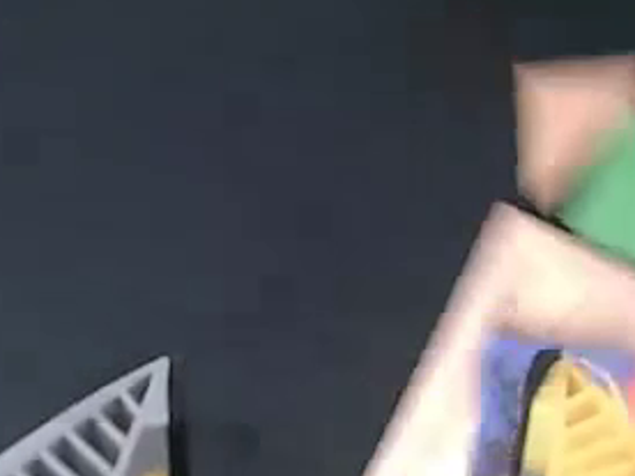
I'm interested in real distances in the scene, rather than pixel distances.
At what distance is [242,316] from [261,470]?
48 mm

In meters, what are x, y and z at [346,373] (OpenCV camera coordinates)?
(0.009, 0.041, 0.320)

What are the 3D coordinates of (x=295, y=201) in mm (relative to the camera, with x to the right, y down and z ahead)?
(-7, -12, 330)

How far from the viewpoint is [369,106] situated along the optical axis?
1.062 ft

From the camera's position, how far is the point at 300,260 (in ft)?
1.07

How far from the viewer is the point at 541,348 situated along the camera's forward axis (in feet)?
0.98

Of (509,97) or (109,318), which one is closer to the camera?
(509,97)

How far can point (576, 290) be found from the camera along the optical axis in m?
0.30

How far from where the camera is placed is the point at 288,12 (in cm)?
33.5

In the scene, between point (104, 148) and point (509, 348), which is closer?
point (509, 348)

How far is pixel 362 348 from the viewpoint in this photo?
0.32 meters

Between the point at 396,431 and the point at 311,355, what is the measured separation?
35mm

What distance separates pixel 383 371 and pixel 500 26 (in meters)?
0.11

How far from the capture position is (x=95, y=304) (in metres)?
0.35

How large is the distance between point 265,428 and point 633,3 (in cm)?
16.5

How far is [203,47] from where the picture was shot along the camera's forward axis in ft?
1.13

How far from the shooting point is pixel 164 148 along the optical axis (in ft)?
1.14

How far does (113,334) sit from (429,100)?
129 millimetres

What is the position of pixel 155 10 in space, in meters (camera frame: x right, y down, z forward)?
(-0.055, -0.078, 0.352)

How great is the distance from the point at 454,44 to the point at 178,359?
13.2cm
